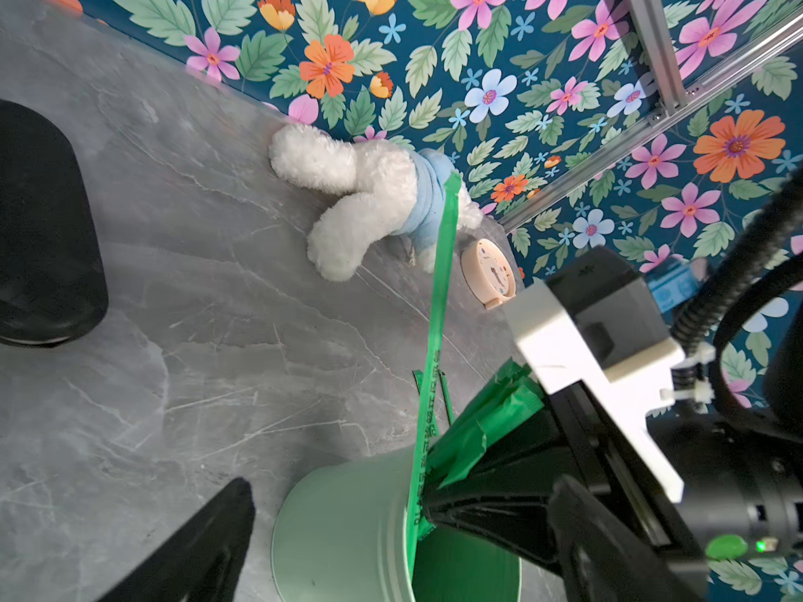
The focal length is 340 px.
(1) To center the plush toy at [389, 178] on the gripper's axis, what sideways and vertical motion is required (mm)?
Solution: Left 23 mm / up 29 mm
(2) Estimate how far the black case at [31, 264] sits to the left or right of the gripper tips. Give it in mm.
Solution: Left 229 mm
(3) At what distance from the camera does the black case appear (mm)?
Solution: 204 mm
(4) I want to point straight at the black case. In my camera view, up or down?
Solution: Up
